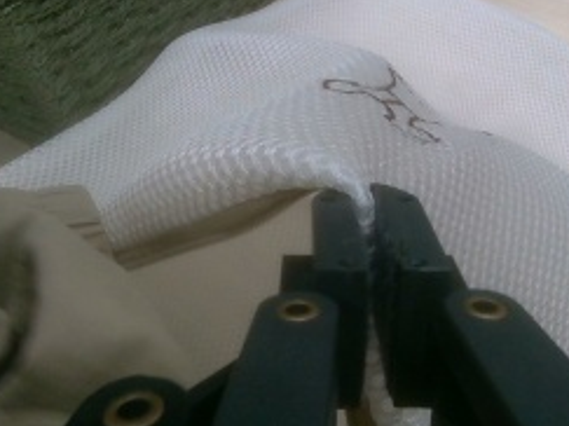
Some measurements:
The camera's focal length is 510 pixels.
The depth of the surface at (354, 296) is 7.8 cm.
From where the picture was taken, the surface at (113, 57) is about 28.0 cm away.
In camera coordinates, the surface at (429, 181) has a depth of 16.7 cm.
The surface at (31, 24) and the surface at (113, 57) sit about 5.1 cm from each other.
